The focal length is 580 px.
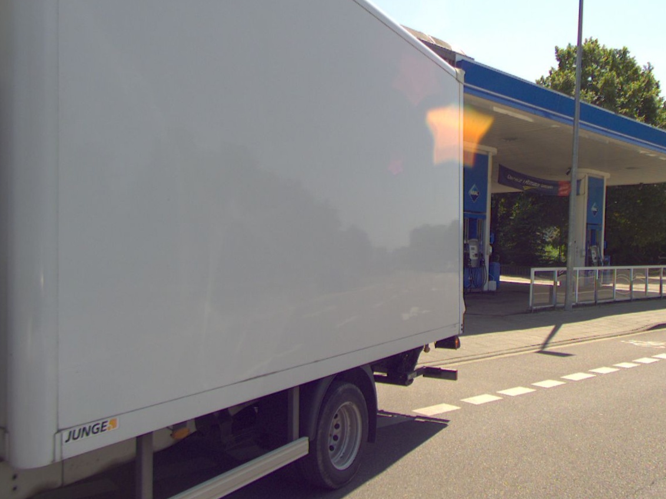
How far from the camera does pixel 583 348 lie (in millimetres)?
9832

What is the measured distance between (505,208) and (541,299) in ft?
112

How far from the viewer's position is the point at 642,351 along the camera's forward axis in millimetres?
9572

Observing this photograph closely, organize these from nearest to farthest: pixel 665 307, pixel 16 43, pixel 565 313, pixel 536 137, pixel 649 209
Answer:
pixel 16 43
pixel 565 313
pixel 665 307
pixel 536 137
pixel 649 209

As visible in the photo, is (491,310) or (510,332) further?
(491,310)

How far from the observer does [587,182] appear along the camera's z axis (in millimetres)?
22566

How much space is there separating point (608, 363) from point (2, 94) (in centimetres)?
847

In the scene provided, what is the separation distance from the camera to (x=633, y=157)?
2005 cm

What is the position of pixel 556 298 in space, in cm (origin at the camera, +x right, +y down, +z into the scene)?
(697, 148, 1777)

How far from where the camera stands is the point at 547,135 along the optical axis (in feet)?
55.6

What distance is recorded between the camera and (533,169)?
24.0m

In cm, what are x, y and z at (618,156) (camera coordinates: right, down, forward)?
(1004, -315, 1998)

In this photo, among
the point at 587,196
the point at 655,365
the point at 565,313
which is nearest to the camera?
the point at 655,365

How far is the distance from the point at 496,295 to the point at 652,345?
8.25m

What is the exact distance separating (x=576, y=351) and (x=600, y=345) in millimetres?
988

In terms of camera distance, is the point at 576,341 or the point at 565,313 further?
the point at 565,313

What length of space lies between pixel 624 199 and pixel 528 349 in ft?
105

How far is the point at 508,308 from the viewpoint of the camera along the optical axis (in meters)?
15.0

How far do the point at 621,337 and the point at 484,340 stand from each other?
3144mm

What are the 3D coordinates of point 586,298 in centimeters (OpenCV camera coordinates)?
(809, 150, 1811)

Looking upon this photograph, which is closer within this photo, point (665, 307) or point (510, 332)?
point (510, 332)

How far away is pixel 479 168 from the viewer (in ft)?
60.9

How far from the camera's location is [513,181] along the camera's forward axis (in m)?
19.7
